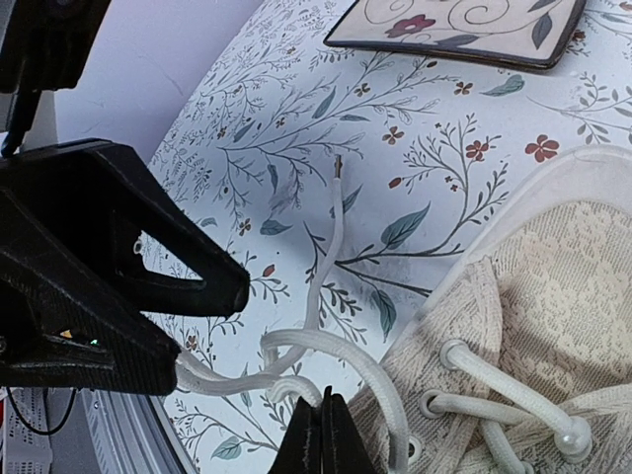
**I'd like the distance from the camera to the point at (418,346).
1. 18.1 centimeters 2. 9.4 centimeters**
2

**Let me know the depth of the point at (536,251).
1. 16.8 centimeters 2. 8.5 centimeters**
2

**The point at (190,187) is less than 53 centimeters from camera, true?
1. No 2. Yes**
2

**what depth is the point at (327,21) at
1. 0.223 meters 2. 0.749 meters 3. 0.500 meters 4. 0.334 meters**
4

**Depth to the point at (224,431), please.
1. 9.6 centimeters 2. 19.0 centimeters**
2

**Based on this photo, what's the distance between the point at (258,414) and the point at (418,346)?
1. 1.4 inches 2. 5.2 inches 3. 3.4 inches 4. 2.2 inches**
2

